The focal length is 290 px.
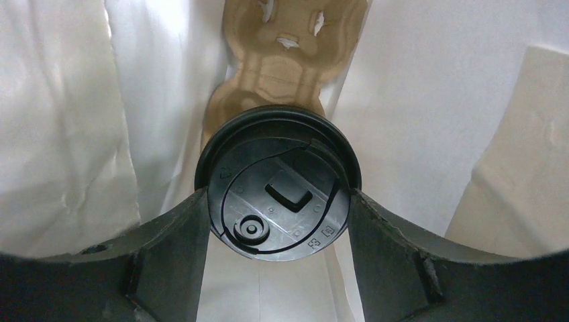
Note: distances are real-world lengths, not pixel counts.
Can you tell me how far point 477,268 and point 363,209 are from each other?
6.6 centimetres

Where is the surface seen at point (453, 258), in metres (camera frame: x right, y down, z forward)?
(0.037, 0.021, 0.063)

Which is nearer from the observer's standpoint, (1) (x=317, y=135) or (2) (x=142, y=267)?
(2) (x=142, y=267)

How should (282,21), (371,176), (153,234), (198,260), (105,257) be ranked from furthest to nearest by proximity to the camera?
(371,176) → (282,21) → (198,260) → (153,234) → (105,257)

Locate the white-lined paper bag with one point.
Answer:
(416,87)

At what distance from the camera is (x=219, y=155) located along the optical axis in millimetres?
136

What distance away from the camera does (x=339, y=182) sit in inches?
5.42

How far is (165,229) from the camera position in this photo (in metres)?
0.090

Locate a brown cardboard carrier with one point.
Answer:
[288, 46]

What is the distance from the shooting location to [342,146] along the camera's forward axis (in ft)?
0.468

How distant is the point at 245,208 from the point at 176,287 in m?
0.056

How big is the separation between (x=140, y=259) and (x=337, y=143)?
0.330ft

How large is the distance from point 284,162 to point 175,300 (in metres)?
0.070

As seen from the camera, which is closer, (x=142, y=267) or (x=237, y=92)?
(x=142, y=267)

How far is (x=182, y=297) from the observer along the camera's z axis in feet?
0.316

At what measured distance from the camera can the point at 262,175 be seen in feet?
0.446

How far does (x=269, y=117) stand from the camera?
13.9 cm

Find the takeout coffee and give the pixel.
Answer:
[278,183]

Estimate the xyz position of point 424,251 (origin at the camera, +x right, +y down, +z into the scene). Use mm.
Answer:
(34, 22, 70)

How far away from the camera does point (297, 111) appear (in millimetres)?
139
